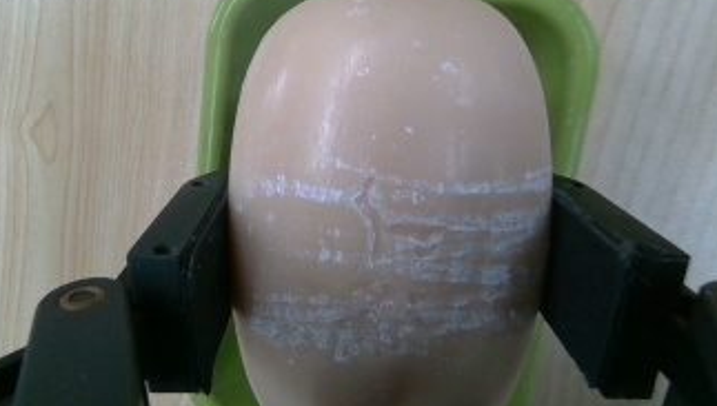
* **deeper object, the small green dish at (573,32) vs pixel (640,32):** Pixel (640,32).
